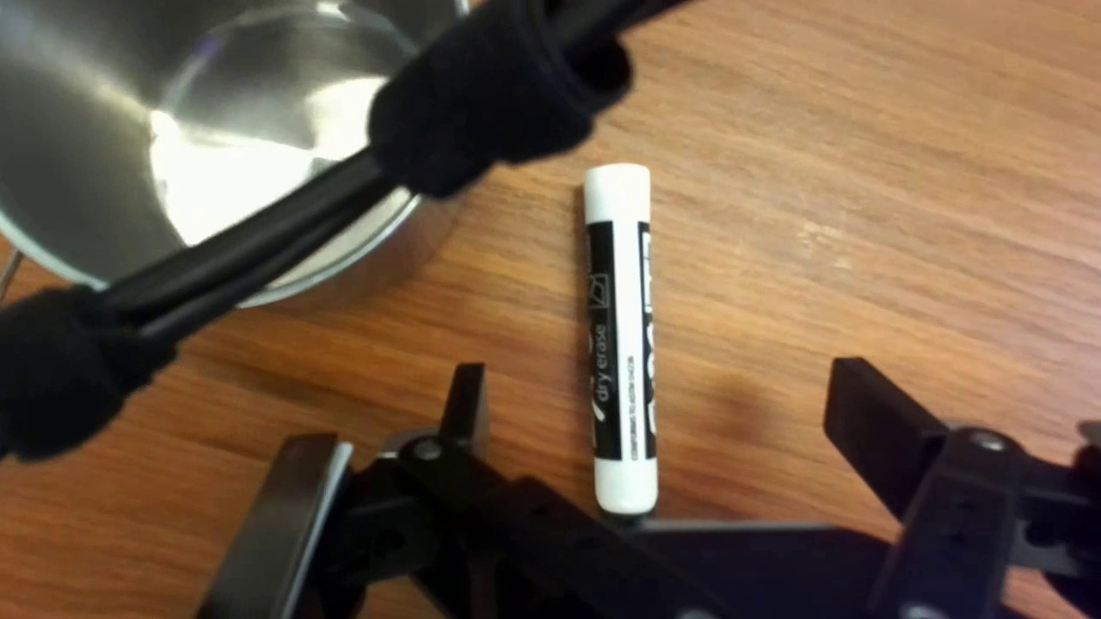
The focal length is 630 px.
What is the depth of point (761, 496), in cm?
19.8
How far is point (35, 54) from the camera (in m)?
0.14
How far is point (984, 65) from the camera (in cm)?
21.4
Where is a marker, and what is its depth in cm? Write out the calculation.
Position in the image: (624, 327)
Opposite edges: (590, 341), (653, 339)
Span in pixels = √((653 - 590)² + (341 - 339)²) = 63 px
Physical span ≈ 1.8 cm
Depth = focal length · physical span / span in pixels = 630 · 1.8 / 63 = 18.0 cm
